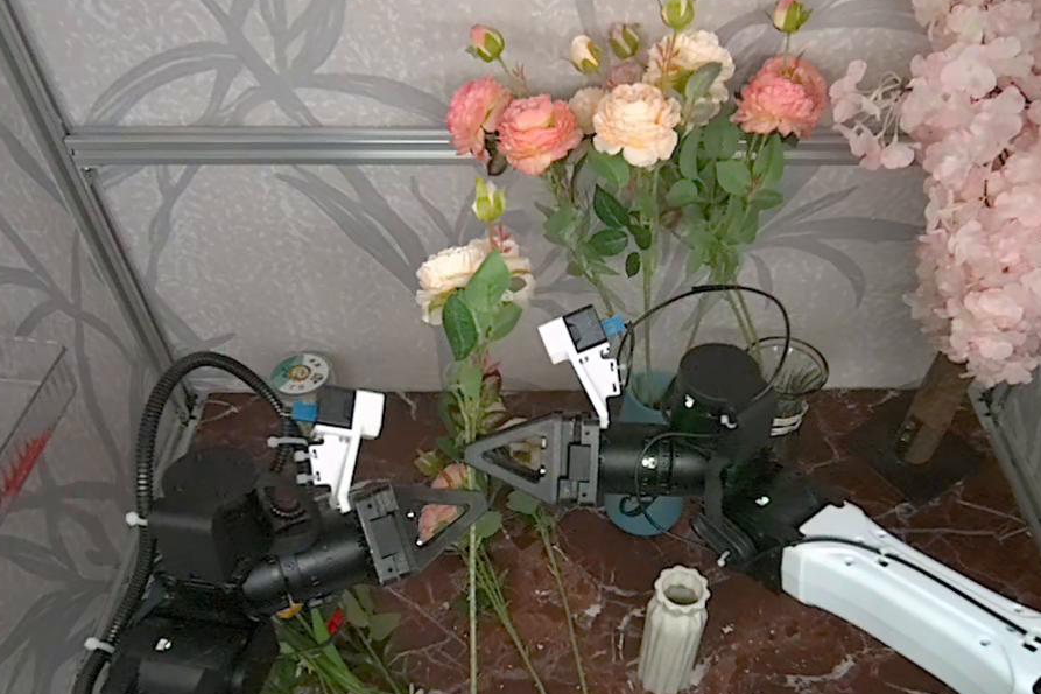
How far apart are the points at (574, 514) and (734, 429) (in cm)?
53.9
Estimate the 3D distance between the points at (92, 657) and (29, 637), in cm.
50.1
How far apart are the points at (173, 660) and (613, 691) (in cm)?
54.1
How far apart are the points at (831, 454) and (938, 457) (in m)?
0.136
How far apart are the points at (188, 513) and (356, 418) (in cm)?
14.6
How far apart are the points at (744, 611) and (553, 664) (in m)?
0.235
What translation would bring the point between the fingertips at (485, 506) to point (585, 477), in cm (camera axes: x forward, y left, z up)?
-2.8, -7.5, 2.2
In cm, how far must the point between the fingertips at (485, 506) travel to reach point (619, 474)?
10.4
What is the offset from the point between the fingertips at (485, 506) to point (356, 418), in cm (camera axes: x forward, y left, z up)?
-3.6, 9.0, 6.5
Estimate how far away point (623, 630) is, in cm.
99.3
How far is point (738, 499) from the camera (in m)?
0.620
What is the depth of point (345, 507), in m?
0.596
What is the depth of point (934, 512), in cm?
111.1
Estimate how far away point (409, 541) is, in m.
0.616
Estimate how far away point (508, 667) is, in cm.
96.2
